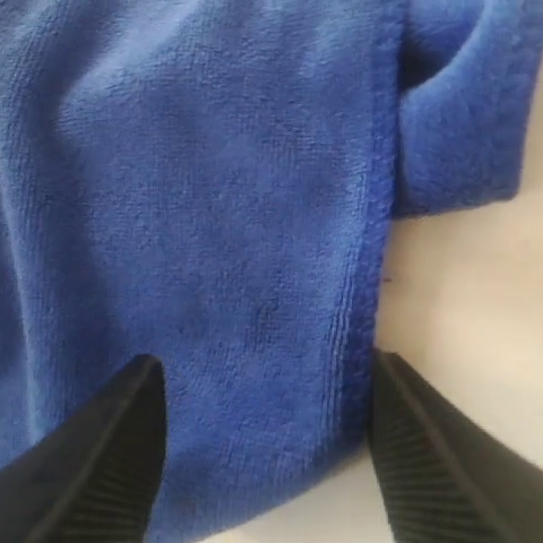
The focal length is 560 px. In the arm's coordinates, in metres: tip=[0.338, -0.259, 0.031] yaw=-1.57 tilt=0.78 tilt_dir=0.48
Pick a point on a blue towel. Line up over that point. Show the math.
Blue towel: at (173, 180)
Spot straight below the gripper: (269, 395)
Offset right in the picture ~ -0.018 m
Offset up in the picture ~ 0.048 m
Picture right, in the arm's axes = (cos(yaw), sin(yaw)) = (cos(-1.57), sin(-1.57)) = (0.001, -1.000)
Picture up, in the arm's axes = (-sin(yaw), cos(yaw)) = (1.000, 0.001)
Move = offset right * picture right + offset up * picture up = -0.018 * (0.001, -1.000) + 0.048 * (1.000, 0.001) = (0.048, 0.018) m
New position = tip + move = (0.338, -0.259) + (0.048, 0.018) = (0.386, -0.241) m
Length of the move = sqrt(0.048**2 + 0.018**2) = 0.051 m
Lined up already (within 0.02 m)? 0.051 >= 0.02, so no
